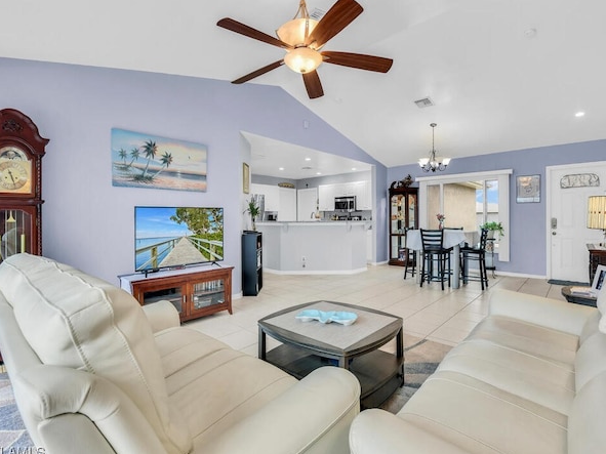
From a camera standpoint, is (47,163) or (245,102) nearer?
(47,163)

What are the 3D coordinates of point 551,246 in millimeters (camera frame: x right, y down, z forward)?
(4529, 351, 5812)

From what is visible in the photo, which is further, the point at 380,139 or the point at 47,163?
the point at 380,139

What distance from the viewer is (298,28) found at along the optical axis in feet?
7.00

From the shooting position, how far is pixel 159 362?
2.75ft

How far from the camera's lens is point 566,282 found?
18.3ft

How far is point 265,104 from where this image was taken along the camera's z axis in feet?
15.1

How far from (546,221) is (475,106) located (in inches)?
108

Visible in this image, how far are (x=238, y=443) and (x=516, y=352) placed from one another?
1.45 meters

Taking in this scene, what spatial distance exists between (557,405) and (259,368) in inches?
45.8

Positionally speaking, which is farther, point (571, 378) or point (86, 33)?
point (86, 33)

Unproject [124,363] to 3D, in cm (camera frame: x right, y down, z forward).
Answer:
(-40, 30, 69)

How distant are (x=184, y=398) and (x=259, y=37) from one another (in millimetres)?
2293

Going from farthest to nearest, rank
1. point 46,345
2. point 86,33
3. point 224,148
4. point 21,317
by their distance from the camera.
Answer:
point 224,148 → point 86,33 → point 21,317 → point 46,345

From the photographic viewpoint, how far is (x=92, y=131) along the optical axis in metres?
3.04

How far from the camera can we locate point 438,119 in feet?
17.4

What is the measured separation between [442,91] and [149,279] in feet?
15.0

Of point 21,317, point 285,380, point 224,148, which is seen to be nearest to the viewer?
point 21,317

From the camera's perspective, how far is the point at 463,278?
5.40 meters

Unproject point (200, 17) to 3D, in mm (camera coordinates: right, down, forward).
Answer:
(-875, -1783, 2577)

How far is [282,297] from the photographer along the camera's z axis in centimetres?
449

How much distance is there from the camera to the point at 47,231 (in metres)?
2.82

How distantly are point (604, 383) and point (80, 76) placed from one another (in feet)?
13.7
